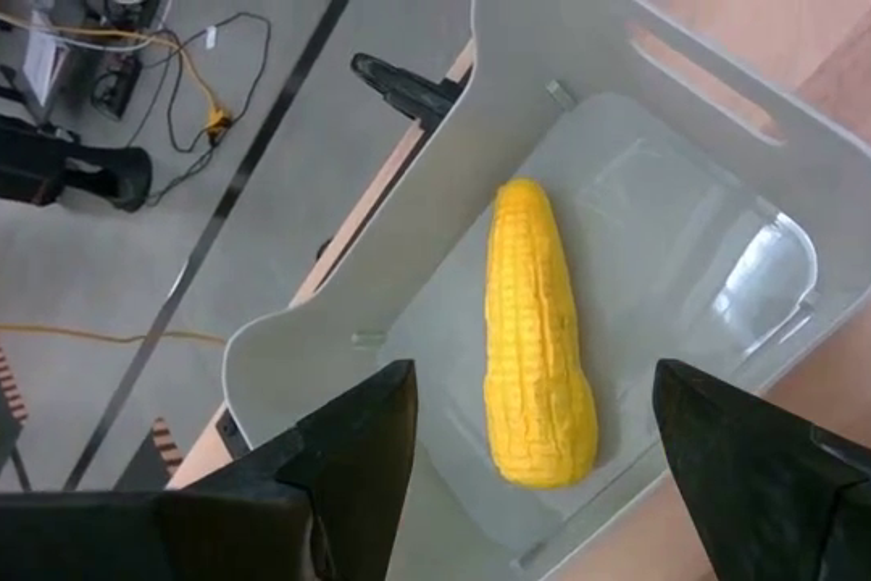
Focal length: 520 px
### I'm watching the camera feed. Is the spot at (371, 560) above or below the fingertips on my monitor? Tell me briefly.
The spot at (371, 560) appears below the fingertips in the image.

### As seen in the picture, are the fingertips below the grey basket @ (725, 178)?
Yes.

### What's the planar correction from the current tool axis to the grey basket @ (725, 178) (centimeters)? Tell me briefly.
Shift 8.0cm right and 3.0cm up.

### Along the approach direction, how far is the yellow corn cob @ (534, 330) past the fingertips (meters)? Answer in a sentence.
The fingertips would draw level with the yellow corn cob @ (534, 330) after a forward move of 0.083m.

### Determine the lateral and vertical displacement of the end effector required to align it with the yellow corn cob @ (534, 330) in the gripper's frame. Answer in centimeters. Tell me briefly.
It's 0.7cm right and 2.3cm down in the gripper's frame.

